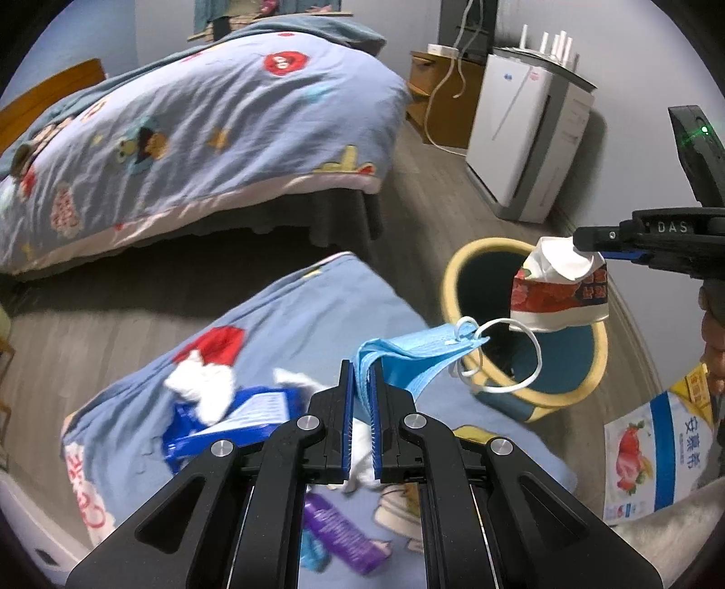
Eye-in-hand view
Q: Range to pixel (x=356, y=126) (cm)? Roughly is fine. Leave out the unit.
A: 31
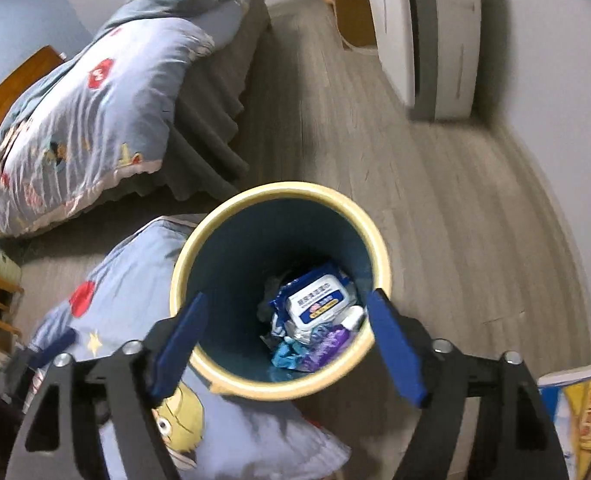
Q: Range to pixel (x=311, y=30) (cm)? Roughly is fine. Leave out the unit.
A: 130
